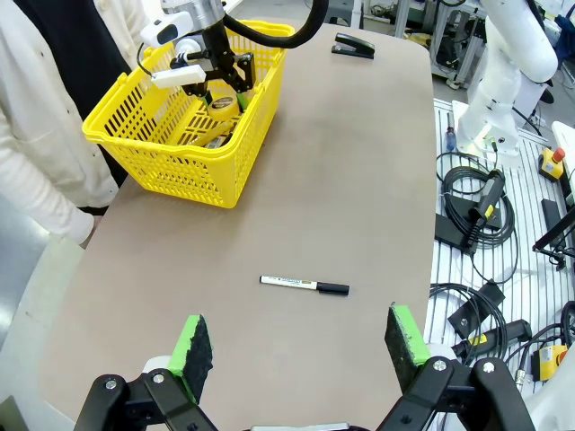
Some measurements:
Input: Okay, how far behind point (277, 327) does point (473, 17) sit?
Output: 1.325 metres
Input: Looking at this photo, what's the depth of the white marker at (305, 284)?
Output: 0.490 metres
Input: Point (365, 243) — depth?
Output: 0.527 metres
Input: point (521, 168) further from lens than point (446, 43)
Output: no
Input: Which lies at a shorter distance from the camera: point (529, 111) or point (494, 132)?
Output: point (494, 132)
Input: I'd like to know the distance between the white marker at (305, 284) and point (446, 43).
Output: 2.361 metres
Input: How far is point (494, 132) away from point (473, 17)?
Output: 1.787 metres
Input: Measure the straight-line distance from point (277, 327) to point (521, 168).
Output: 0.866 metres
